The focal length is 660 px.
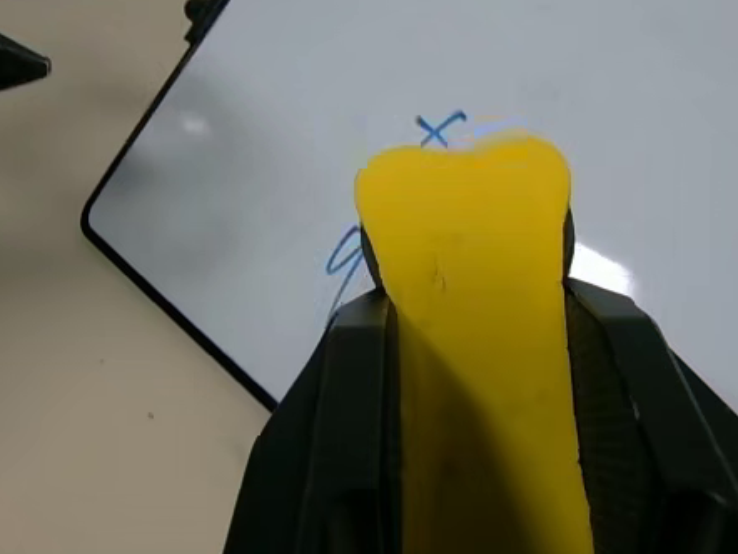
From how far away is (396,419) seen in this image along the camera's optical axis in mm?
77

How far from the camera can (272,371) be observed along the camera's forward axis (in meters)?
0.23

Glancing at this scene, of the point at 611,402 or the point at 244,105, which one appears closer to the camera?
the point at 611,402

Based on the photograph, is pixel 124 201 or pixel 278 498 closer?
pixel 278 498

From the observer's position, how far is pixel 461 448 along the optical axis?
0.09m

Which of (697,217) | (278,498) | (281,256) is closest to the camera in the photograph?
(278,498)

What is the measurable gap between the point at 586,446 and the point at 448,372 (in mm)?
20

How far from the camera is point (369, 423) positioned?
0.220 feet

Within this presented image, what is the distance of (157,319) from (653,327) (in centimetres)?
22.9

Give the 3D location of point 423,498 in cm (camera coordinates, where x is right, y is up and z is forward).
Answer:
(0.7, -3.0, 9.0)

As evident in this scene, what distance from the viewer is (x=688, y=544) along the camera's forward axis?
62mm

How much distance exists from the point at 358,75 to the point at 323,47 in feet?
0.08

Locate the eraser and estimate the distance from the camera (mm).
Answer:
[473,332], 91 mm

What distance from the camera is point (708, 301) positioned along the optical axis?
166 mm

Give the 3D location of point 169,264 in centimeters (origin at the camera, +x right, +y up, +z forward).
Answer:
(-7.8, 0.5, 26.5)

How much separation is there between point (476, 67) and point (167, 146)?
138mm

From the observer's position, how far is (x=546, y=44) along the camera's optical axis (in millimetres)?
213

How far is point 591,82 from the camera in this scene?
0.20 m
